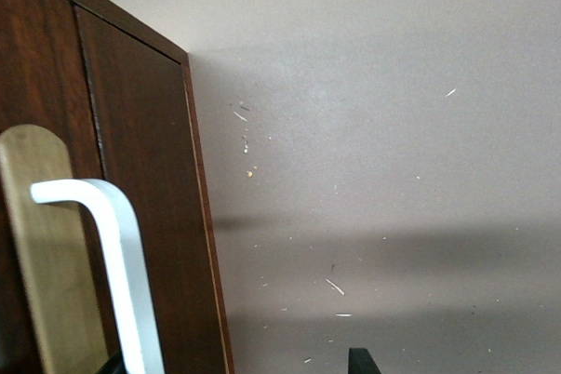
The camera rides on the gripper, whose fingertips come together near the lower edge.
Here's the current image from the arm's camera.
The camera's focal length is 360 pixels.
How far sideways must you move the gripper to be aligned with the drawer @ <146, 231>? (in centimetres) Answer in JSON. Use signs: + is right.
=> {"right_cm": -5.4}
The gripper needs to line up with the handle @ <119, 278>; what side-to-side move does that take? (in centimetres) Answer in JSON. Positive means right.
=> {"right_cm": -3.8}
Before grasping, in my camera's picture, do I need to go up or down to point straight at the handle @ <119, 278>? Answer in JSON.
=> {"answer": "up"}
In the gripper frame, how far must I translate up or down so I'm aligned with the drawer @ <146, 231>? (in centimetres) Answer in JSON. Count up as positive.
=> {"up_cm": 5.7}
